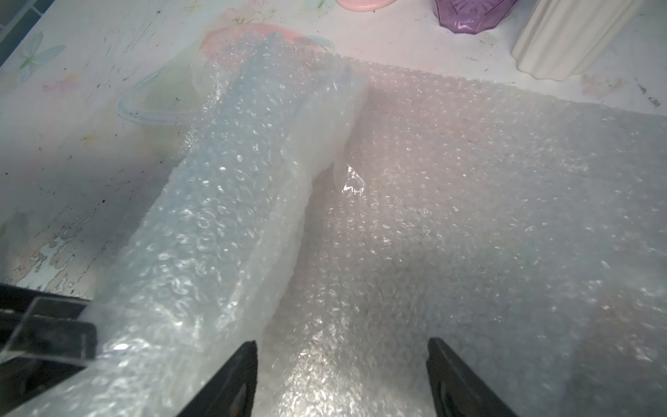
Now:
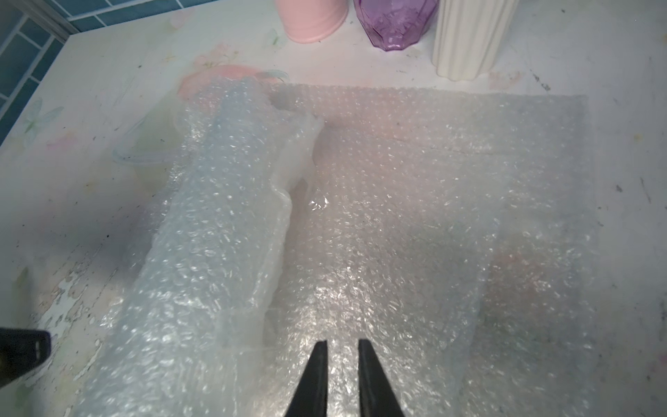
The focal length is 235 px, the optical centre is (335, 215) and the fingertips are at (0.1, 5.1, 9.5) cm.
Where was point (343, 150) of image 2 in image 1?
[400, 142]
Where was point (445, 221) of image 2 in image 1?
[527, 252]
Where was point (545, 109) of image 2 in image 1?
[660, 132]
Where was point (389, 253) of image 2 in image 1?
[450, 279]
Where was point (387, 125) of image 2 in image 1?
[453, 122]
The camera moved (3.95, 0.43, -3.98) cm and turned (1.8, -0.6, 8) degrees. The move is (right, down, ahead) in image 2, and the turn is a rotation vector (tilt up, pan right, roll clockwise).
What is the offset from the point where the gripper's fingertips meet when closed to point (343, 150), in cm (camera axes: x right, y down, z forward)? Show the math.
In image 1: (400, 142)
Lens distortion: small
With the camera's turn undone = (400, 142) rotated by (-1.8, 0.6, -8) degrees = (392, 141)
Parallax in x = 392 - 343 = 49 px
Pixels from centre = 392 - 335 = 57 px
Depth = (focal length · move right - pixels from centre · move ahead) / parallax = (235 · 3.95 - 57 · (-3.98)) / 49 = (928.25 - (-226.86)) / 49 = 1155.11 / 49 = 23.6 cm
Right of the camera ≈ 0.8 cm
Down from the camera ≈ -6.2 cm
Offset = (right, down, depth) - fingertips = (0.8, -6.2, 23.6) - (0.1, 5.1, 9.5) = (0.7, -11.3, 14.1) cm
If I closed now, would that point be between the fingertips? no
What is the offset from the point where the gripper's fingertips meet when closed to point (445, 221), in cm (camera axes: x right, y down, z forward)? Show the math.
In image 1: (527, 252)
Lens distortion: small
With the camera's turn undone = (527, 252) rotated by (-1.8, 0.6, -8) degrees = (536, 232)
Parallax in x = 536 - 445 = 91 px
Pixels from centre = 536 - 335 = 201 px
Depth = (focal length · move right - pixels from centre · move ahead) / parallax = (235 · 3.95 - 201 · (-3.98)) / 91 = (928.25 - (-799.98)) / 91 = 1728.23 / 91 = 19.0 cm
Right of the camera = (x - centre x) · depth / focal length = (445 - 335) · 19.0 / 235 = 8.9 cm
Down from the camera = (y - centre y) · depth / focal length = (221 - 215) · 19.0 / 235 = 0.5 cm
Offset = (right, down, depth) - fingertips = (8.9, 0.5, 19.0) - (0.1, 5.1, 9.5) = (8.8, -4.6, 9.5) cm
If I closed now, would that point be between the fingertips? no
